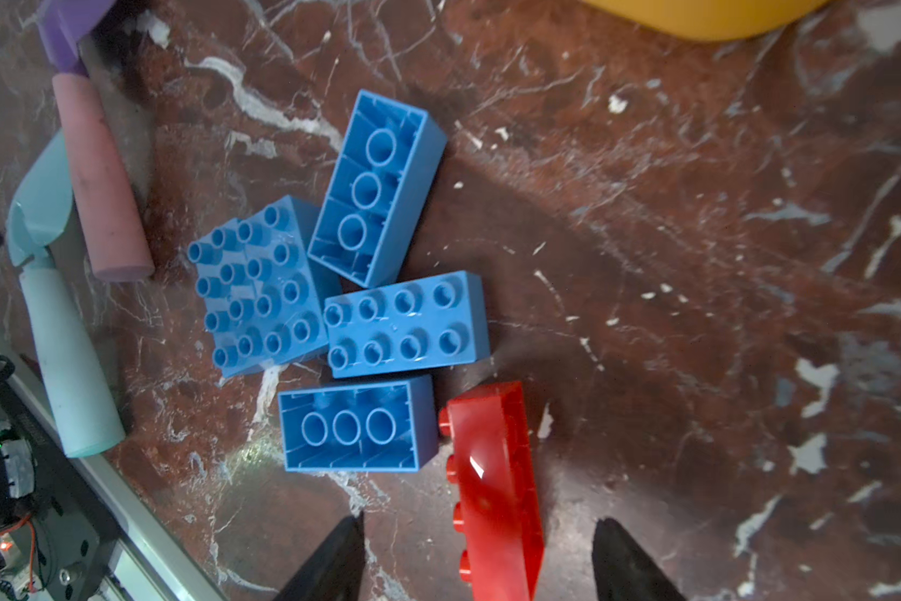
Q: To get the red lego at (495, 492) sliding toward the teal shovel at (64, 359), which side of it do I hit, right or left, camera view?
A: Right
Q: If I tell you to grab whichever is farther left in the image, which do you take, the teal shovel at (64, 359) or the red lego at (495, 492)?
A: The teal shovel
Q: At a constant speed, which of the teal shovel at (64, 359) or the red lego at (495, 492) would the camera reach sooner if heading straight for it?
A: The red lego
